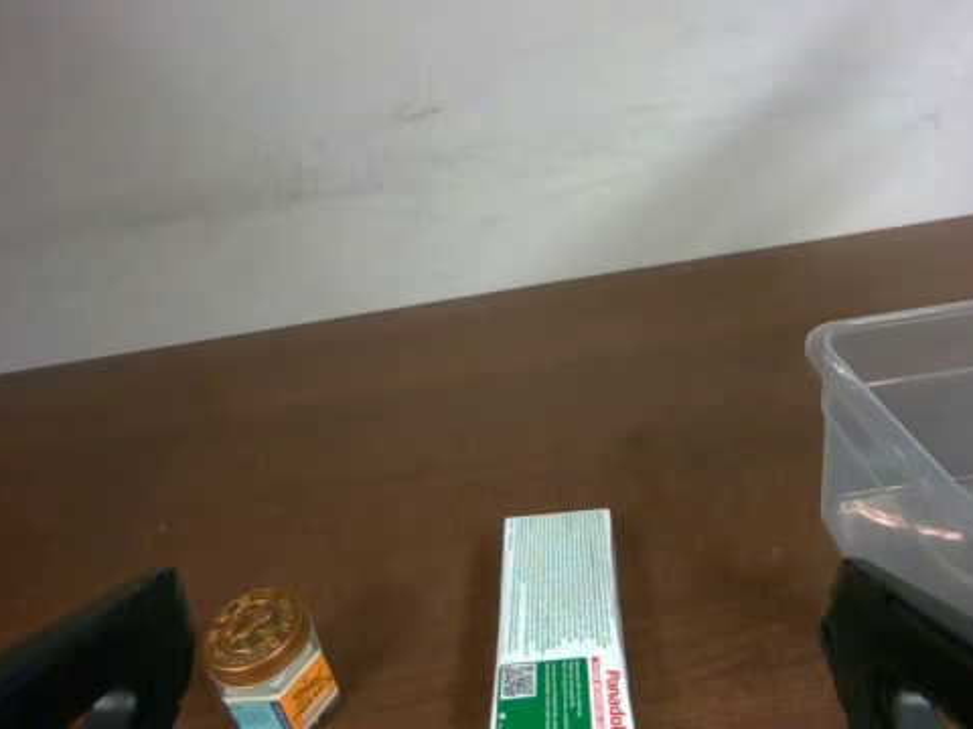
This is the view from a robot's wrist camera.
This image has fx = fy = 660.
Give the fingertip-relative position of the small gold-lidded jar at (266, 665), gripper frame.
A: 3.5 inches to the left, 5.1 inches down and 3.7 inches forward
B: 3.5 inches to the left, 5.1 inches up and 3.7 inches forward
C: 3.5 inches to the right, 5.1 inches up and 3.7 inches forward
D: 3.5 inches to the right, 5.1 inches down and 3.7 inches forward
Answer:
A
Give the fingertip-relative position of the green-and-white box at (560, 659), gripper frame.
A: 0.7 inches to the right, 5.3 inches down and 4.0 inches forward
B: 0.7 inches to the right, 5.3 inches up and 4.0 inches forward
Answer:
A
